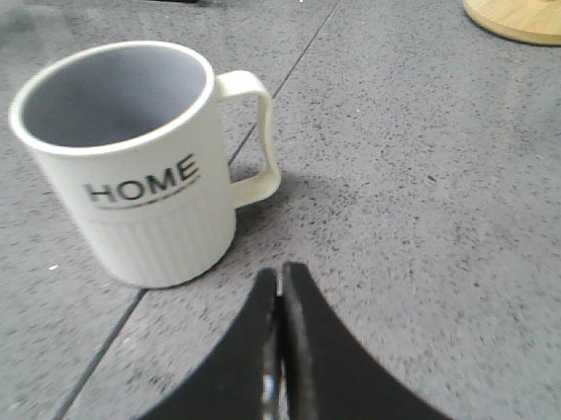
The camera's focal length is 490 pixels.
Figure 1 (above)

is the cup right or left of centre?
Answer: Left
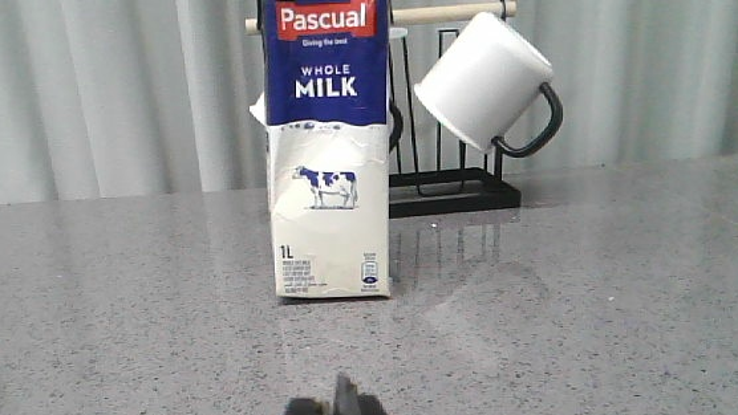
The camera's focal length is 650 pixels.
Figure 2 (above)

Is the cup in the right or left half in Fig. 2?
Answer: Right
